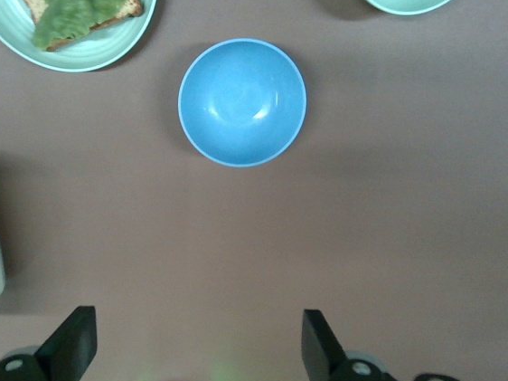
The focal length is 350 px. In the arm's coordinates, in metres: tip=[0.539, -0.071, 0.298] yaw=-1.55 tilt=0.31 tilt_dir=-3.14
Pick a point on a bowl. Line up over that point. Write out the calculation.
Bowl: pixel (241, 94)
Spot straight below the gripper: (213, 151)
Offset right in the image: about 0.035 m
Offset up in the image: about 0.071 m
Image right, in the arm's axes = (cos(yaw), sin(yaw)) = (cos(-1.55), sin(-1.55)) = (0.021, -1.000)
Image up, in the arm's axes = (-sin(yaw), cos(yaw)) = (1.000, 0.021)
Move = offset right * image right + offset up * image up = 0.035 * (0.021, -1.000) + 0.071 * (1.000, 0.021) = (0.072, -0.034) m
Target = tip + move = (0.539, -0.071) + (0.072, -0.034) = (0.611, -0.105) m
Length of the move = sqrt(0.072^2 + (-0.034)^2) = 0.080 m
Lined up before the move (within 0.02 m)? 0.080 >= 0.02, so no
